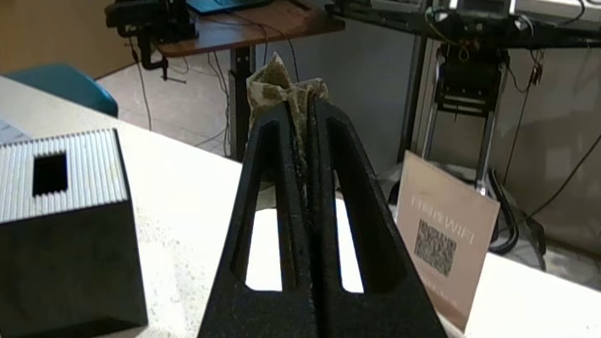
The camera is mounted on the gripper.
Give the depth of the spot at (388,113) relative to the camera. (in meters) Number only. 1.724
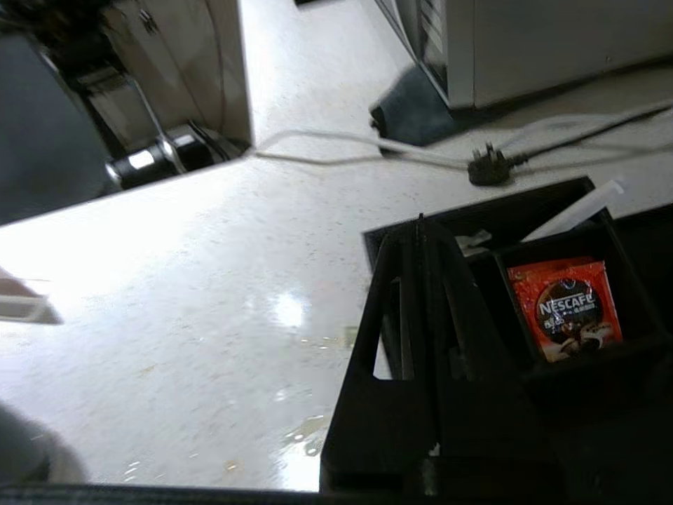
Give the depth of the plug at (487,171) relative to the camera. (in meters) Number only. 0.419
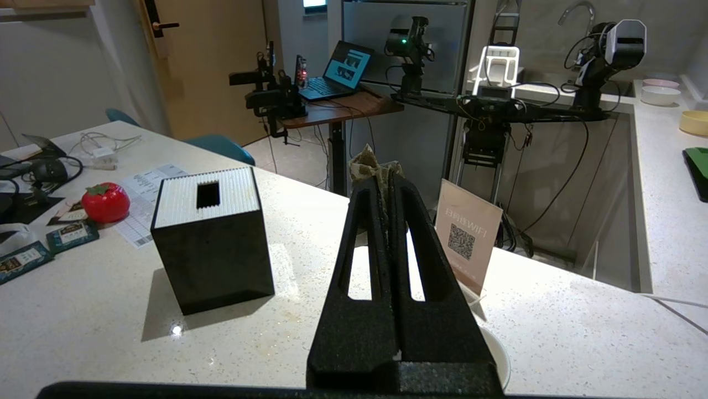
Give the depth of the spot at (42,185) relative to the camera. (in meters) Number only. 0.826
